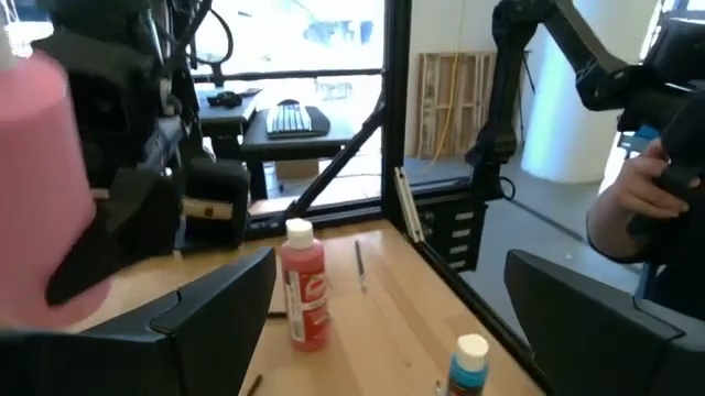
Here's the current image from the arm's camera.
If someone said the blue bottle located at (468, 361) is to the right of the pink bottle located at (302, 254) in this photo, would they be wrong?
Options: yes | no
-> no
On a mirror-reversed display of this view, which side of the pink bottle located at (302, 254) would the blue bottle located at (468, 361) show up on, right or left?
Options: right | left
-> left
